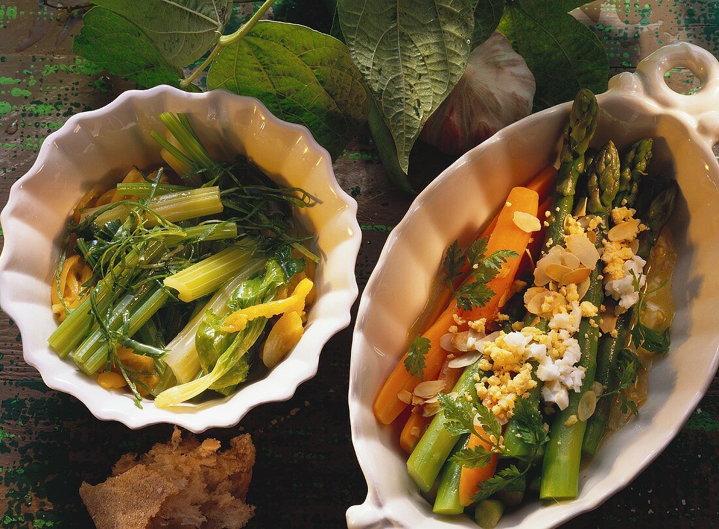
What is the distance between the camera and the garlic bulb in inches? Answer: 15.0 inches
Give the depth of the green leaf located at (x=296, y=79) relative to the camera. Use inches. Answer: 14.5 inches
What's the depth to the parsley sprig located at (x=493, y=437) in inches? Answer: 13.3 inches
